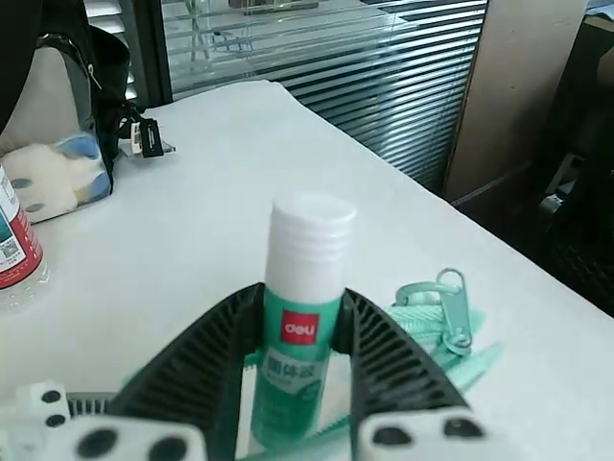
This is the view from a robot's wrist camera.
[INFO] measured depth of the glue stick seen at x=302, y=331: 4.9 in
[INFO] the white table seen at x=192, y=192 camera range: 18.5 in
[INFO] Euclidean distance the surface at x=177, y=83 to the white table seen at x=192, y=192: 9.1 in
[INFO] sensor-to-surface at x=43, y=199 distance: 15.4 in
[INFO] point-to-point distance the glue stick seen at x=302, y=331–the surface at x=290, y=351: 0.3 in
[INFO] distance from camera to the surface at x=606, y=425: 13.8 in
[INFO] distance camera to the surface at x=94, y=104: 14.9 in
